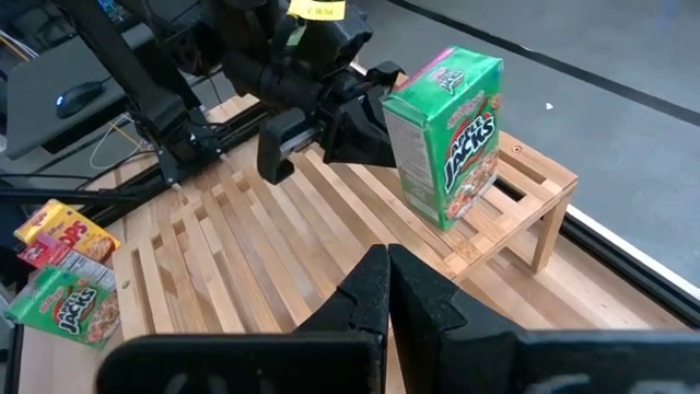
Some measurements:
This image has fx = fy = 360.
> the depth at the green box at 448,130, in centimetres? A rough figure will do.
Approx. 23 centimetres
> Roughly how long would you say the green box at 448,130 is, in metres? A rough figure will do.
Approx. 0.13 metres
